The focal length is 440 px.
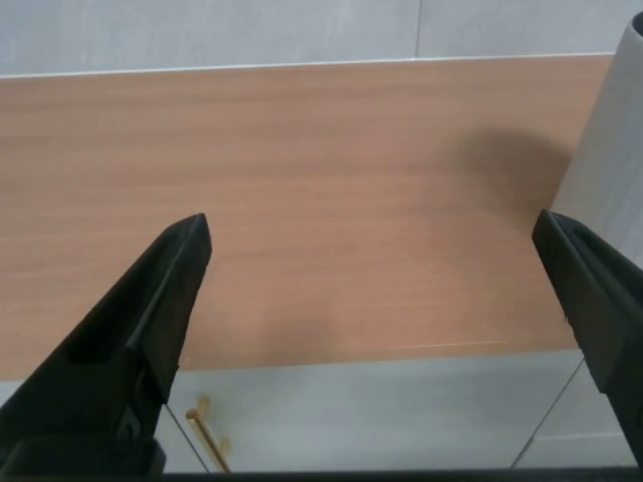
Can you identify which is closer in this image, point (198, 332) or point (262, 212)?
point (198, 332)

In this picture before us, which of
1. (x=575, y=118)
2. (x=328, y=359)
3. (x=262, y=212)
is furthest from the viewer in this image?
(x=575, y=118)

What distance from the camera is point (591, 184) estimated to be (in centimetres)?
35.2

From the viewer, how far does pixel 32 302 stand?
0.38 metres

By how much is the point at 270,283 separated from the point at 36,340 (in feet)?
0.61

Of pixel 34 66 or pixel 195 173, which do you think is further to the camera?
pixel 34 66

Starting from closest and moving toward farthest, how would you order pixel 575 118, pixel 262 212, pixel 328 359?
1. pixel 328 359
2. pixel 262 212
3. pixel 575 118

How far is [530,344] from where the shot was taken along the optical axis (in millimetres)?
327

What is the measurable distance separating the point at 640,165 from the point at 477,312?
160mm

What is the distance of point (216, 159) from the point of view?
516mm

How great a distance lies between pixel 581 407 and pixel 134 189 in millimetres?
539

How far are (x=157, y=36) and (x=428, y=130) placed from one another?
0.47 metres

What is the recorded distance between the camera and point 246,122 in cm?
57.6

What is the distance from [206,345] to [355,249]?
0.15 m

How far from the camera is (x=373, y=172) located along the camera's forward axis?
49.1 cm

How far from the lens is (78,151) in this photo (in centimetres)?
53.9

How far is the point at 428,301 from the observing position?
1.178 ft

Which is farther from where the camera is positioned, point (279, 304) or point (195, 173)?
point (195, 173)

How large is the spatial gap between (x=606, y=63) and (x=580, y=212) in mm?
511

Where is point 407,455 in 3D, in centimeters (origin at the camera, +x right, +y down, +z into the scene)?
(11.1, 27.8, 55.4)

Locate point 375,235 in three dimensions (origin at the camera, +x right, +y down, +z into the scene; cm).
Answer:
(5.2, -0.5, 41.7)

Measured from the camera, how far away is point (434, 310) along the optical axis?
35.2 cm

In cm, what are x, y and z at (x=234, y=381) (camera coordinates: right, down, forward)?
(-7.1, 11.5, 35.8)
